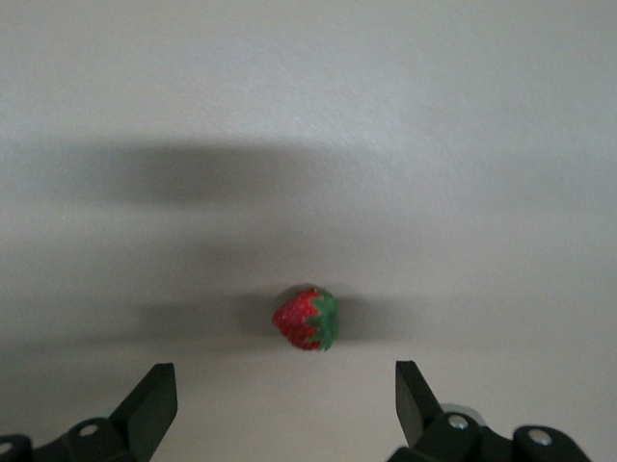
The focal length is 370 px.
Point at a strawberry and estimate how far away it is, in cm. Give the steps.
Location: (307, 320)
Opposite edges: (290, 341), (333, 299)
Apparent span = √((333 - 290)² + (341 - 299)²) = 60 px
Real span ≈ 3.2 cm
Depth = focal length · real span / apparent span = 370 · 3.2 / 60 = 19.7 cm
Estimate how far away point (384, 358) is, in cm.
22.5
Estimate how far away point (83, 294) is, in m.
0.20
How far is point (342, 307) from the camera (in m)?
0.22
